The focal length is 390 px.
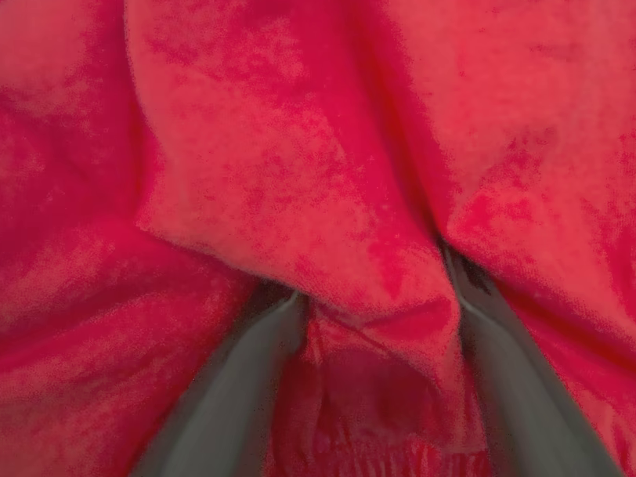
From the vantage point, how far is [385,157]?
92mm

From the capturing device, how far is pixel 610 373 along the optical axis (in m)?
0.088

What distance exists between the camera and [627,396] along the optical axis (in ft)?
0.288

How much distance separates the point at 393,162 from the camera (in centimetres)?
9.2
